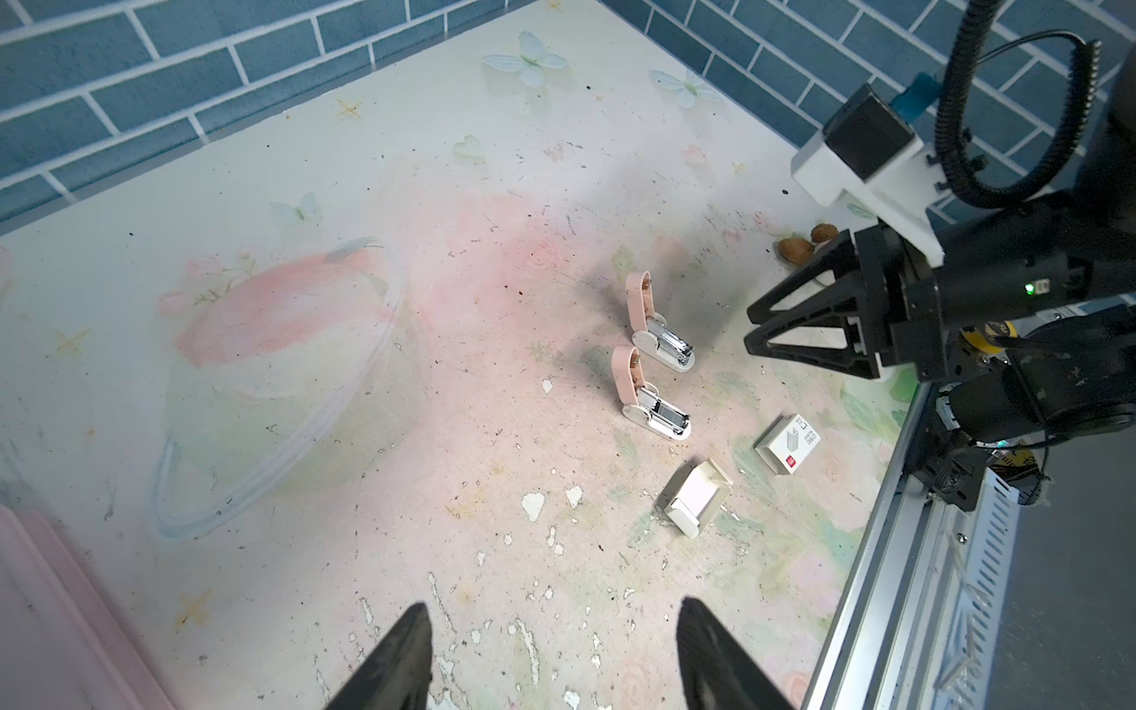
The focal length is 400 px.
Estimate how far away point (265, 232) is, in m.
0.369
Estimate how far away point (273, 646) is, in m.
0.257
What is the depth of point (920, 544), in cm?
37.7
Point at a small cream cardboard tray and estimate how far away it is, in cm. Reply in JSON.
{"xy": [717, 477], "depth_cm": 36.1}
